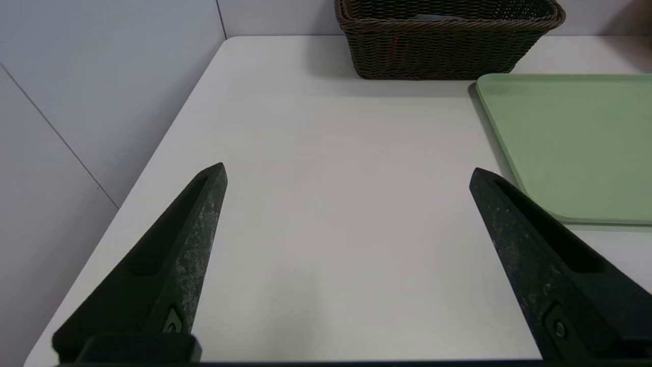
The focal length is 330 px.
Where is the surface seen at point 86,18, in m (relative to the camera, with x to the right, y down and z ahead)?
(-0.241, -0.169, 0.328)

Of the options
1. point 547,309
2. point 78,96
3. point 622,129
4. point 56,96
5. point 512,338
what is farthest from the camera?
point 622,129

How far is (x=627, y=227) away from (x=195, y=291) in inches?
15.10

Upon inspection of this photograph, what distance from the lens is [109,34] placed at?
36.0 centimetres

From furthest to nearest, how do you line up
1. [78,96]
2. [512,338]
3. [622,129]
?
[622,129], [78,96], [512,338]

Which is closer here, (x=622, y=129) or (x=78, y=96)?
(x=78, y=96)

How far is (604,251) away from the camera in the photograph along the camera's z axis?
0.950 feet

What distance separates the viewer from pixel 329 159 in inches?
15.21

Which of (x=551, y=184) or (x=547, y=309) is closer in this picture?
(x=547, y=309)

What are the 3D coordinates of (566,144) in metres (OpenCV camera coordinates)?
(0.281, -0.048, 0.379)

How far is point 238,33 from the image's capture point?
638 mm

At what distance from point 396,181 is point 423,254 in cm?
9.1

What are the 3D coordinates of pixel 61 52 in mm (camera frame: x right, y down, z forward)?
(-248, -125, 305)

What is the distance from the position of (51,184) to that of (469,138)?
44.8cm

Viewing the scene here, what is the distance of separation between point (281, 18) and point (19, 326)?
57.5 cm

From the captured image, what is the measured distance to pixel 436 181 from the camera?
355 mm

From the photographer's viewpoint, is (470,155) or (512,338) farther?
(470,155)

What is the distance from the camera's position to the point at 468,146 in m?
0.39

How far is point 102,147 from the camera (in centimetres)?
36.6

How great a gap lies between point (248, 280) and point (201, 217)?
209mm

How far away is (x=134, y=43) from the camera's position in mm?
399

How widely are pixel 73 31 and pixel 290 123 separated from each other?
0.24 meters

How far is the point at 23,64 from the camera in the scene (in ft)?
0.89
